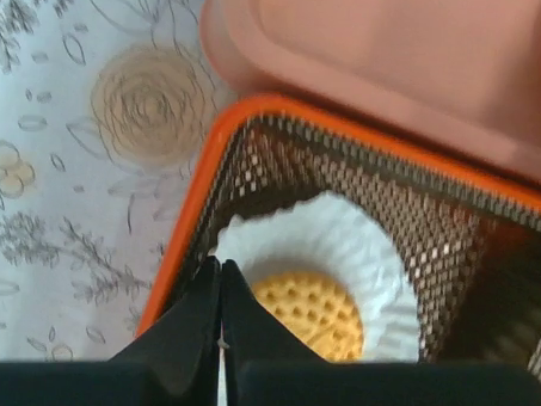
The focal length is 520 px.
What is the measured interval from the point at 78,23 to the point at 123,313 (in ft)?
0.321

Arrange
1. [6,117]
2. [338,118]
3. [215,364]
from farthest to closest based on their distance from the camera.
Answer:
[6,117] > [338,118] > [215,364]

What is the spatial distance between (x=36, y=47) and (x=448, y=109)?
131 mm

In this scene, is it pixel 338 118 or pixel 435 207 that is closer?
pixel 338 118

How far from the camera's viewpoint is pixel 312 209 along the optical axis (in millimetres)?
162

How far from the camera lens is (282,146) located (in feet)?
0.507

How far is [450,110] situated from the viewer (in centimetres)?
16.2

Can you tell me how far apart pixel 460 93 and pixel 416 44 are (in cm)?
2.1

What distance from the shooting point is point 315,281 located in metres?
0.167

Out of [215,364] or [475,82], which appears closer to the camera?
[215,364]

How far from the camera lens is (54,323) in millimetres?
174

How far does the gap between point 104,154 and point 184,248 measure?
0.046 m

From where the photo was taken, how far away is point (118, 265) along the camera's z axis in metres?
0.173

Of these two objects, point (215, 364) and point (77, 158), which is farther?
point (77, 158)

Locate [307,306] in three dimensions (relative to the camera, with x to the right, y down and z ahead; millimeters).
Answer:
(12, 33, 167)

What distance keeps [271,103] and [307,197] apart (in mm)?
37

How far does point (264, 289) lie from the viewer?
0.165 m

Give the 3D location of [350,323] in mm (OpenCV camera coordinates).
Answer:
(26, 39, 170)

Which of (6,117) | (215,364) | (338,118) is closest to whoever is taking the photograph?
(215,364)

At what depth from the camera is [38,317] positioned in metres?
0.173

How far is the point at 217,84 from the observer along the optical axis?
0.548 feet

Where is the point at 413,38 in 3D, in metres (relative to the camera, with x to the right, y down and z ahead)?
(0.042, -0.049, 0.157)

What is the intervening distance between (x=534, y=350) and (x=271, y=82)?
114 millimetres
